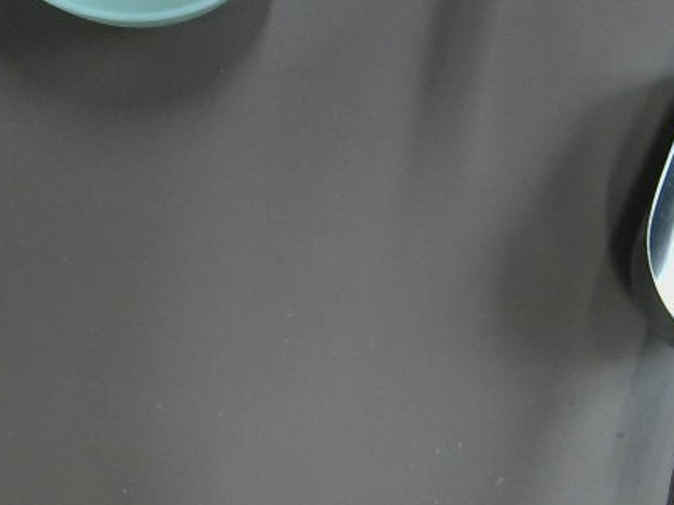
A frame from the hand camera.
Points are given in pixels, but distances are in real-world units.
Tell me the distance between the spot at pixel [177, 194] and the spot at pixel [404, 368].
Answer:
~13.1 cm
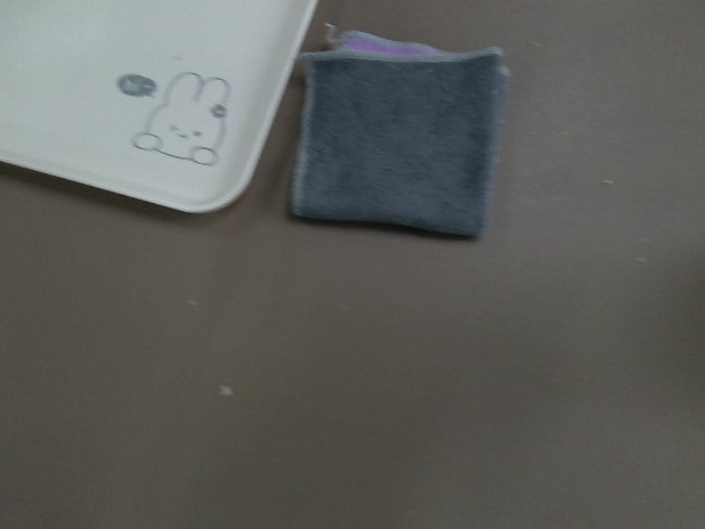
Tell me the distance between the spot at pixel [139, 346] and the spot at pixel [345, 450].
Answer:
~14.2 cm
